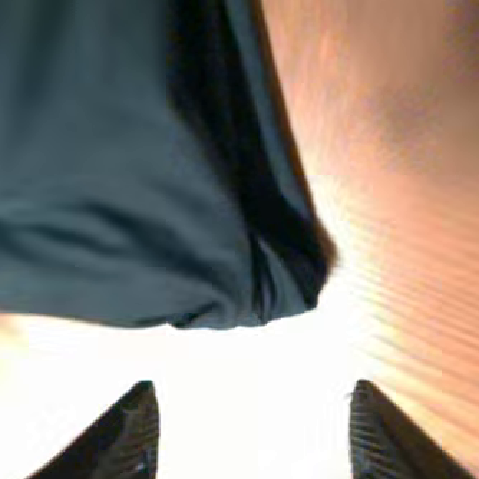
Prompt: Sideways adjustment for the black cloth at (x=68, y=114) in inches? No need to be exact.
Response: 3 inches to the left.

Prompt: Robot, how far forward along the gripper's pointing direction is the black cloth from your fingertips in inches? No need to be exact.
Response: 5 inches.

